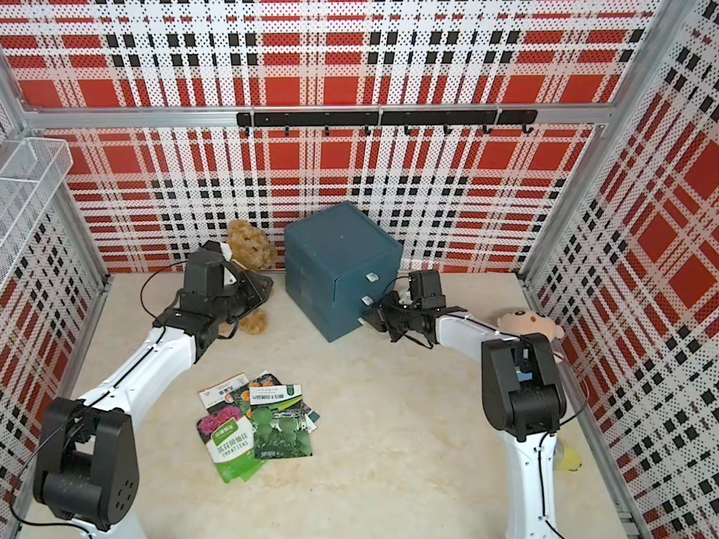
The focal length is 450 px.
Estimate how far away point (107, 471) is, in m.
0.464
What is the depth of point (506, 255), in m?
1.237
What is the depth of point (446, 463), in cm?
90.7
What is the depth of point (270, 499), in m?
0.860
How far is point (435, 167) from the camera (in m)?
1.047
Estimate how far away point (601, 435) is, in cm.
99.3
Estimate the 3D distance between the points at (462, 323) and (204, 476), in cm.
56.6
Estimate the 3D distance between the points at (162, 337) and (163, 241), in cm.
66.4
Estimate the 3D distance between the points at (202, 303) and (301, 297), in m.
0.429
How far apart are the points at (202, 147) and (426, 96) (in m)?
0.481
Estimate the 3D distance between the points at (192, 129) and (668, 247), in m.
0.943
